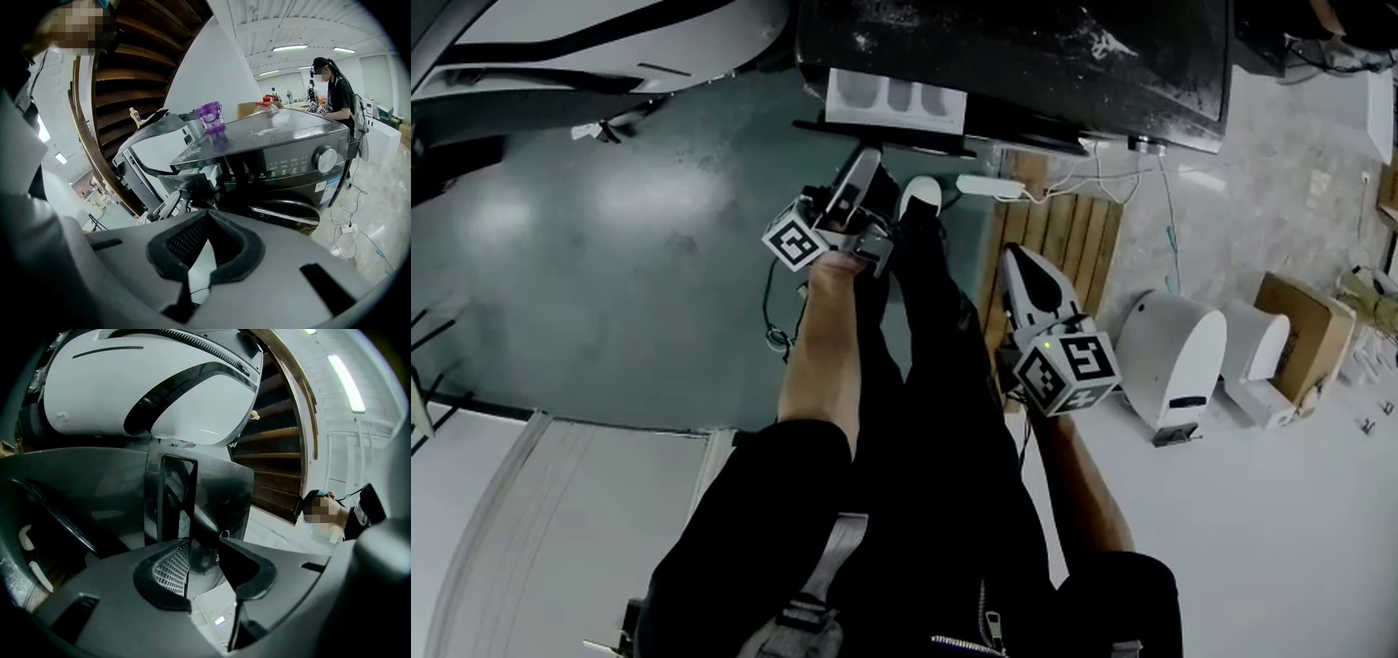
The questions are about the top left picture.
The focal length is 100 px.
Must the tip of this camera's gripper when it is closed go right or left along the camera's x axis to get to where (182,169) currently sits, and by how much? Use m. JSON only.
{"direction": "left", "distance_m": 0.085}

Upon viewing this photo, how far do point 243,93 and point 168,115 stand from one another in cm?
124.0

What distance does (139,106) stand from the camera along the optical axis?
49.39 inches

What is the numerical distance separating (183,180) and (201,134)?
1.07 metres

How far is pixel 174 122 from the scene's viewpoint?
0.65m

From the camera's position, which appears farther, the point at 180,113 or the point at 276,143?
the point at 180,113

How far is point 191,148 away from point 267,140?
323 millimetres

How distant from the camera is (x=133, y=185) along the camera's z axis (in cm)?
70.5

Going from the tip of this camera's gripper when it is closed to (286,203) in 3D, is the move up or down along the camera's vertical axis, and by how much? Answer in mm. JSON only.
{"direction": "down", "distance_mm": 58}

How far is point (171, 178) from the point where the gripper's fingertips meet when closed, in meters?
0.19

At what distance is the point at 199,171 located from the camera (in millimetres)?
294

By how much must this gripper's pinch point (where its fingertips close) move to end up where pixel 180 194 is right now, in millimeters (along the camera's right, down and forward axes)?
(-73, 35, 161)

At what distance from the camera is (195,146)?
0.45 meters

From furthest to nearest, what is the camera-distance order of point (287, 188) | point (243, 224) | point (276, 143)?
1. point (287, 188)
2. point (276, 143)
3. point (243, 224)

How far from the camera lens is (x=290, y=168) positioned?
19.5 cm

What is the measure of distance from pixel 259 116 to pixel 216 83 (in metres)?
1.20

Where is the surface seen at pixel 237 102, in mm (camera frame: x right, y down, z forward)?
(444, -940, 1337)

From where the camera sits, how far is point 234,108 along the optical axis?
1.39 meters

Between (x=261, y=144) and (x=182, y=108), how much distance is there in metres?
1.74

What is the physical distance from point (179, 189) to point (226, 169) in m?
0.15

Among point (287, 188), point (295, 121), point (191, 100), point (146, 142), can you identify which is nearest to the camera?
point (287, 188)

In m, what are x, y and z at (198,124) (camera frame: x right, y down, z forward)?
(-0.128, -0.503, 1.208)

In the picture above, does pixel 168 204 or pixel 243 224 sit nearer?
pixel 243 224

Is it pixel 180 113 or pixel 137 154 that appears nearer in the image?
pixel 137 154

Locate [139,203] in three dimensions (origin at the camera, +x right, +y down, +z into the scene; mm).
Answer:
(-1105, 640, 1289)

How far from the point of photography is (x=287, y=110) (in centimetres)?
41.4

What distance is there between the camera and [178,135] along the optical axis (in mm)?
625
